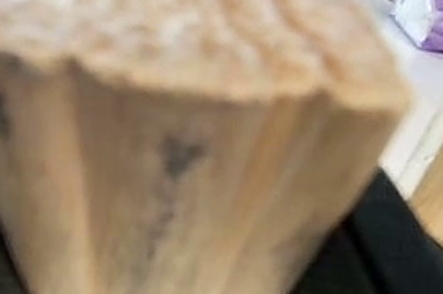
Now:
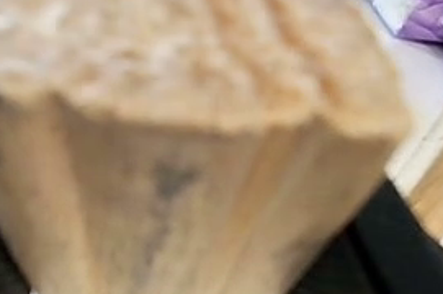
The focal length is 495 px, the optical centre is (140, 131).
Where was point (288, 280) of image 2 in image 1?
on the gripper
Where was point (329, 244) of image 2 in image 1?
on the gripper
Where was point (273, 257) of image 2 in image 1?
on the gripper
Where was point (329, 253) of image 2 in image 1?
on the gripper
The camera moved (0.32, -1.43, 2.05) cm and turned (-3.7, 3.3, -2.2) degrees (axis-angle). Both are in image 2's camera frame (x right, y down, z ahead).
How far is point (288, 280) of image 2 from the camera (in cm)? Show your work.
In image 1: it moves with the camera, so can't triangulate
Depth by eye: about 7.2 cm
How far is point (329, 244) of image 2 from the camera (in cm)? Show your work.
In image 1: it moves with the camera, so can't triangulate
Depth by eye: about 6.6 cm
